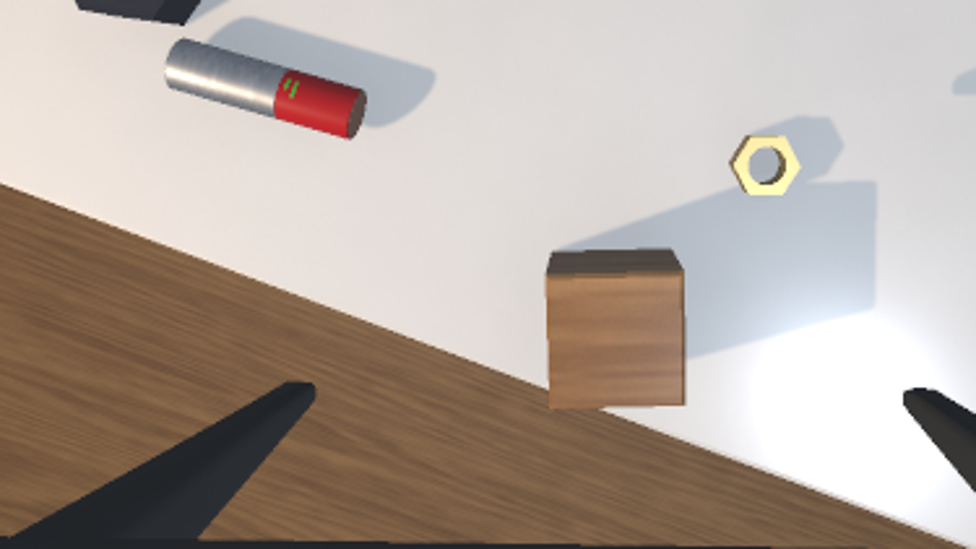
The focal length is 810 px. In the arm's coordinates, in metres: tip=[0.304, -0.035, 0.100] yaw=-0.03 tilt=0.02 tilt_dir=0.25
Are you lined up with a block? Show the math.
Block: at (615, 329)
Going straight down, the gripper lands at: (603, 316)
Offset right in the picture ≈ 0.003 m
Offset up in the picture ≈ -0.003 m
Picture right, in the arm's axes = (cos(yaw), sin(yaw)) = (cos(-0.03), sin(-0.03)) = (1.000, -0.030)
Picture up, in the arm's axes = (-sin(yaw), cos(yaw)) = (0.030, 1.000)
Move = offset right × picture right + offset up × picture up = 0.003 × (1.000, -0.030) + (-0.003) × (0.030, 1.000) = (0.003, -0.003) m
Goal = tip + move = (0.304, -0.035) + (0.003, -0.003) = (0.307, -0.038) m
Distance to move = √(0.003² + (-0.003)²) = 0.004 m
Lined up (within 0.02 m)? 0.004 < 0.02, so yes
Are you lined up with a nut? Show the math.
Nut: at (782, 173)
Going straight down, the gripper lands at: (603, 316)
Offset right in the picture ≈ 0.050 m
Offset up in the picture ≈ 0.034 m
Picture right, in the arm's axes = (cos(yaw), sin(yaw)) = (cos(-0.03), sin(-0.03)) = (1.000, -0.030)
Picture up, in the arm's axes = (-sin(yaw), cos(yaw)) = (0.030, 1.000)
Move = offset right × picture right + offset up × picture up = 0.050 × (1.000, -0.030) + 0.034 × (0.030, 1.000) = (0.051, 0.033) m
Goal = tip + move = (0.304, -0.035) + (0.051, 0.033) = (0.355, -0.002) m
Distance to move = √(0.051² + 0.033²) = 0.061 m
Lined up (within 0.02 m)? 0.061 ≥ 0.02, so no
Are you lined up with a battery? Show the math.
Battery: at (264, 89)
Going straight down, the gripper lands at: (603, 316)
Offset right in the picture ≈ -0.089 m
Offset up in the picture ≈ 0.055 m
Picture right, in the arm's axes = (cos(yaw), sin(yaw)) = (cos(-0.03), sin(-0.03)) = (1.000, -0.030)
Picture up, in the arm's axes = (-sin(yaw), cos(yaw)) = (0.030, 1.000)
Move = offset right × picture right + offset up × picture up = -0.089 × (1.000, -0.030) + 0.055 × (0.030, 1.000) = (-0.087, 0.058) m
Goal = tip + move = (0.304, -0.035) + (-0.087, 0.058) = (0.217, 0.023) m
Distance to move = √((-0.087)² + 0.058²) = 0.105 m
Lined up (within 0.02 m)? 0.105 ≥ 0.02, so no
